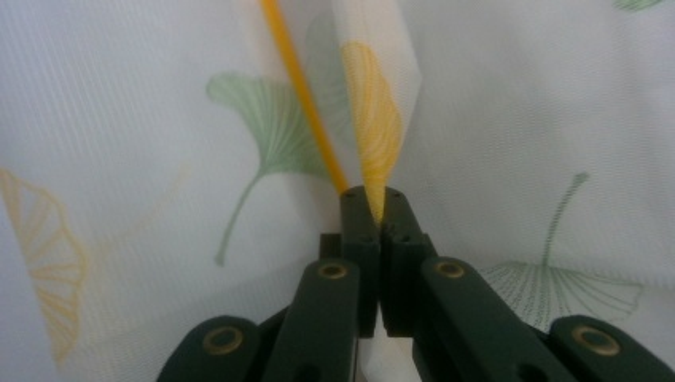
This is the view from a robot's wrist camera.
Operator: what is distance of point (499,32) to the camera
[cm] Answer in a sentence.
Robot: Point (499,32) sits 16.7cm from the camera.
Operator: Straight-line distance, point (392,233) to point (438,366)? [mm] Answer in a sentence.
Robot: Between point (392,233) and point (438,366), the distance is 29mm.
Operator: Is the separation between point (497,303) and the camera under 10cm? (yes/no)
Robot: yes
